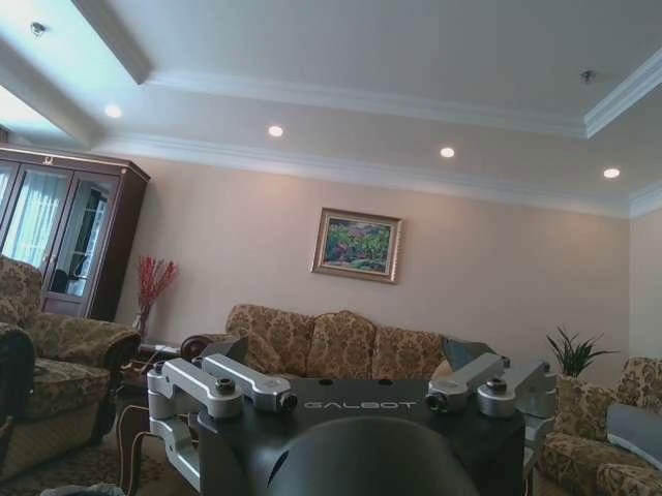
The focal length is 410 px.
Seen from the camera, the surface at (321, 17) lies at a depth of 233 cm.
Of the two, the surface at (491, 60) and the surface at (455, 152), the one nearest the camera is the surface at (491, 60).
Relative to the camera, the surface at (157, 213) sits at a depth of 389 cm.
The range from the camera to the surface at (205, 211) is 388 cm.
The surface at (133, 302) appears at a camera distance of 373 cm.
The surface at (392, 203) appears at a camera distance of 386 cm.
The distance of the surface at (392, 203) from the surface at (455, 152) is about 74 cm.
